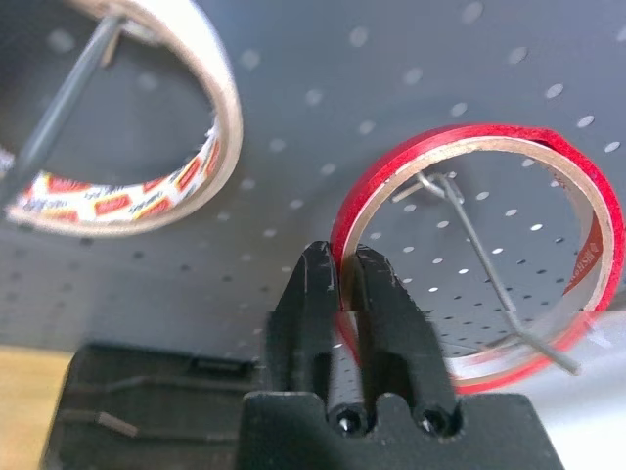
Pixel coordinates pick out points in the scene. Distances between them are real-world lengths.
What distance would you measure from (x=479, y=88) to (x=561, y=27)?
0.03 m

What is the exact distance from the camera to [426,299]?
270 mm

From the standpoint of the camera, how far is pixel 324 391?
77 millimetres

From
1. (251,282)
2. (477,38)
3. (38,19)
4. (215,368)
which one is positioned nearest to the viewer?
(38,19)

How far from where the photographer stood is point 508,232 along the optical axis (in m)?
0.22

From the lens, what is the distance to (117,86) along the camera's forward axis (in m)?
0.13

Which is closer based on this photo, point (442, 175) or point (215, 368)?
point (442, 175)

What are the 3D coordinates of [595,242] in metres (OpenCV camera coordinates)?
(0.099, 0.004, 0.133)

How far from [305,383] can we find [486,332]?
0.30 metres

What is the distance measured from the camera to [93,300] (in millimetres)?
229

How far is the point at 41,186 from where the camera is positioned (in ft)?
0.46

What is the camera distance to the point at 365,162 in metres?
0.17

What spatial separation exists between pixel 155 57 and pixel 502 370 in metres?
0.17

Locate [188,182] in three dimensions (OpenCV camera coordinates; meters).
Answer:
(-0.046, -0.019, 0.152)

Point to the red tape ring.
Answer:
[478, 264]

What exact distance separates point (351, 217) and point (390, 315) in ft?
0.13

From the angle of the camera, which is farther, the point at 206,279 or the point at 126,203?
the point at 206,279

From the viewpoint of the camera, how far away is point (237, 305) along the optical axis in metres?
0.25
